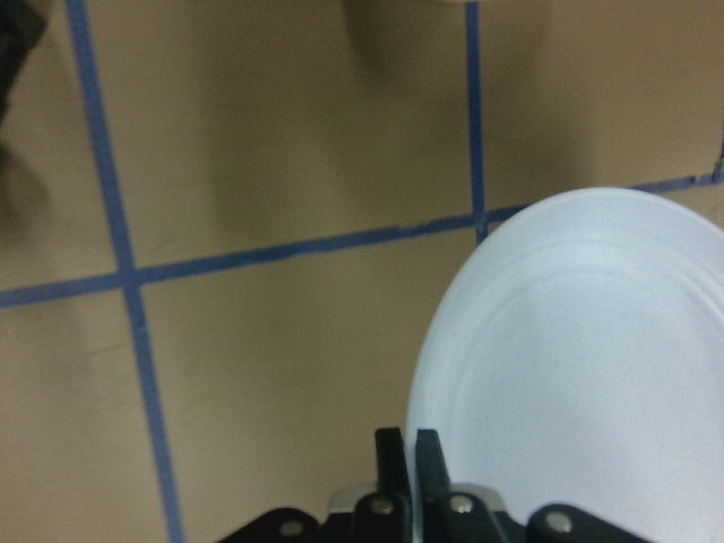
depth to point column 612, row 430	0.220 meters
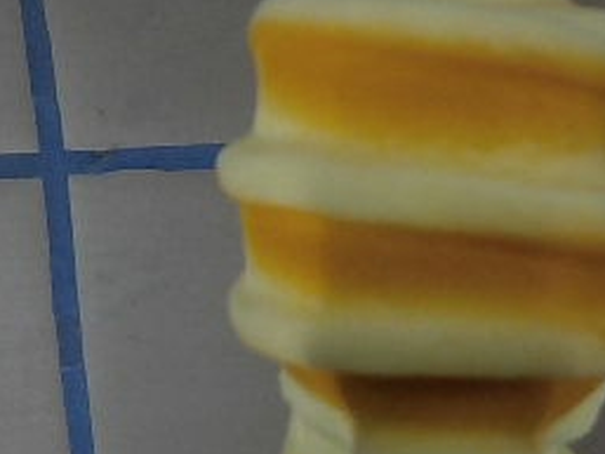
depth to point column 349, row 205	0.125 meters
